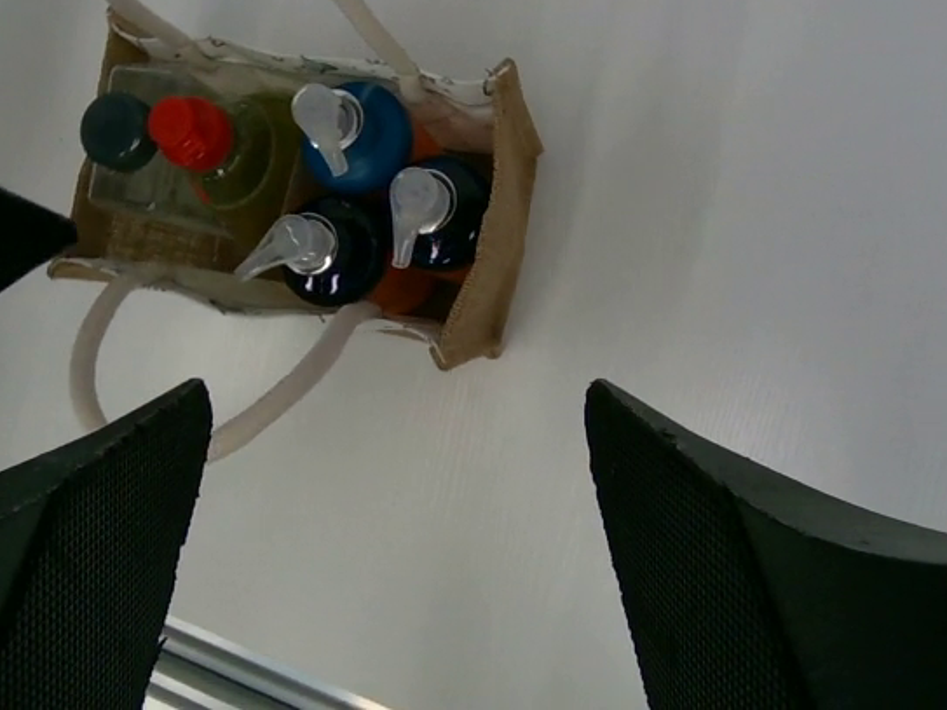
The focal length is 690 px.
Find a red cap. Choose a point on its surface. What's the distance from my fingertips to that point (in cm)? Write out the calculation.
Where the fingertips would meet: pixel (394, 390), depth ≈ 14.9 cm
Red cap: pixel (189, 126), depth ≈ 27.5 cm
Ahead = object depth - fingertip depth = 27.5 - 14.9 = 12.6 cm
Right of the fingertips ≈ -8.6 cm
Down from the fingertips ≈ -8.9 cm
Total distance = √(ahead² + right² + down²) = √(12.6² + (-8.6)² + (-8.9)²) = 17.7 cm
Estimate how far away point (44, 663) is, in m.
0.081
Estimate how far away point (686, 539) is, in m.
0.095
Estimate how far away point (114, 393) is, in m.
0.510
